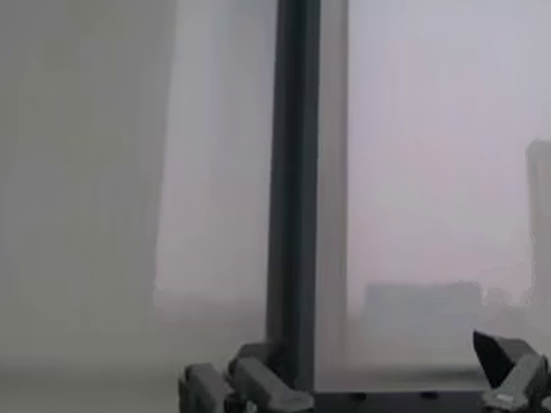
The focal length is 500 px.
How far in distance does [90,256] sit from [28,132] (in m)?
0.303

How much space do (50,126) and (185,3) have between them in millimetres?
368

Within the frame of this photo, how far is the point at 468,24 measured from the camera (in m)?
0.896

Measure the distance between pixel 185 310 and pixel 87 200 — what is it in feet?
0.982

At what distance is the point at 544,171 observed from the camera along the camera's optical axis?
2.658ft

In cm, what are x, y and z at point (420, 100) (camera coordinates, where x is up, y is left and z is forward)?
(19.5, -26.6, 89.7)

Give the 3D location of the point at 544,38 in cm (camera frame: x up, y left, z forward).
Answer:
(30.9, -48.8, 85.2)

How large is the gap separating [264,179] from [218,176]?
0.088 metres

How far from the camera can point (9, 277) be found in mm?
1071

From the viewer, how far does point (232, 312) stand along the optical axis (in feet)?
3.026

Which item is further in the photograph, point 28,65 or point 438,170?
point 28,65

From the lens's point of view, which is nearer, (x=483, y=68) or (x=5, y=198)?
(x=483, y=68)

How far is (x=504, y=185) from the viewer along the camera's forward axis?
82.6cm

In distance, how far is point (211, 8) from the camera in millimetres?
1047

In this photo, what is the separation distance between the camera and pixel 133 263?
993 millimetres

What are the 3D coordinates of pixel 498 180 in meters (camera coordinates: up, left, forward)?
(0.046, -0.392, 0.830)

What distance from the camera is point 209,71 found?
1023mm

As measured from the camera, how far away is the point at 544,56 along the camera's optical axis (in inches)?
33.30

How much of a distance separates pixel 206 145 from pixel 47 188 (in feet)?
1.093

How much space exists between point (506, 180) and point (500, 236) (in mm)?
100

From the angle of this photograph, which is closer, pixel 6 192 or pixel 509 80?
pixel 509 80
